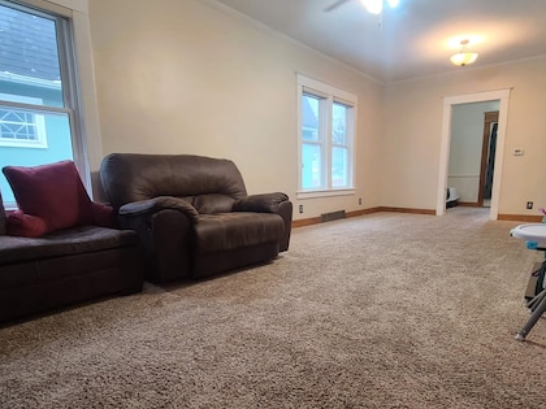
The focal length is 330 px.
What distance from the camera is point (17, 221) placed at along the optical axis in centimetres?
211

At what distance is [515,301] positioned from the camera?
1.90 m

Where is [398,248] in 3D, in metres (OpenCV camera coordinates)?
(1.33, 0.48, 3.42)

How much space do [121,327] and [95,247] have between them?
0.59 metres

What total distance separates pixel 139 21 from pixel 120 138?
105 cm

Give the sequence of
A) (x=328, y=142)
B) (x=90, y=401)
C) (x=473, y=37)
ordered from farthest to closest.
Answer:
(x=328, y=142) > (x=473, y=37) > (x=90, y=401)

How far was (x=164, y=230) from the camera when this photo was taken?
227 cm

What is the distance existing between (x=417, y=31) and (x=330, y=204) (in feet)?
8.66

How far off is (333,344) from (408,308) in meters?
0.65

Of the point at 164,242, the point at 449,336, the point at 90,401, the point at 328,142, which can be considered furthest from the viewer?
the point at 328,142

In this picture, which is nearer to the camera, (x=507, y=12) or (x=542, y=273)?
(x=542, y=273)

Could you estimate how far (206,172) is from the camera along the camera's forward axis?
3230mm

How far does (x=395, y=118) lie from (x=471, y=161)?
9.34 feet

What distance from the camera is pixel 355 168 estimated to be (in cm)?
611

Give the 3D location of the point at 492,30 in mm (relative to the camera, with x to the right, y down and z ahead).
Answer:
(2783, -2167, 4317)

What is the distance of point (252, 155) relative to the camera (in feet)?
14.0

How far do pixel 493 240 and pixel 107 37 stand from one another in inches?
173

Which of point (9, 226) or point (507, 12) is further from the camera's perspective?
point (507, 12)

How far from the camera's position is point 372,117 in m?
6.50

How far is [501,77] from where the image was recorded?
18.0ft

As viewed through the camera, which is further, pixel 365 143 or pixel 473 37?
pixel 365 143

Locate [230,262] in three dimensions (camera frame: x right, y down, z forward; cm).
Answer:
(-32, 47, 260)

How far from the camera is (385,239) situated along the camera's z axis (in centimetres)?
392
